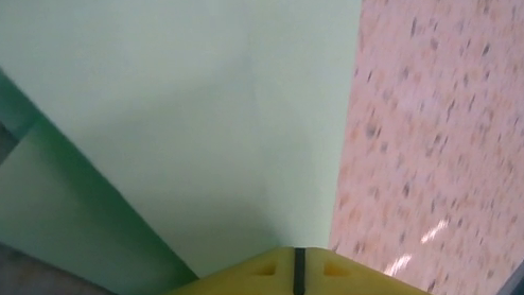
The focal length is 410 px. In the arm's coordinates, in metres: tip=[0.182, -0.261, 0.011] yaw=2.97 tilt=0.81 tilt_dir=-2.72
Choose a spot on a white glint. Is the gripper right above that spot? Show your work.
White glint: pixel (398, 265)
Where the gripper would land: (289, 263)
Gap right in the image ≈ 0.043 m
Gap up in the image ≈ -0.012 m
Image right, in the arm's axes = (cos(yaw), sin(yaw)) = (cos(2.97), sin(2.97)) = (-0.985, 0.171)
Image up, in the arm's axes = (-sin(yaw), cos(yaw)) = (-0.171, -0.985)
Move = gap right × image right + gap up × image up = 0.043 × (-0.985, 0.171) + (-0.012) × (-0.171, -0.985) = (-0.040, 0.019) m
New position = tip + move = (0.182, -0.261) + (-0.040, 0.019) = (0.142, -0.242) m
Distance to move = √((-0.040)² + 0.019²) = 0.044 m
Lined up (within 0.02 m)? 0.044 ≥ 0.02, so no
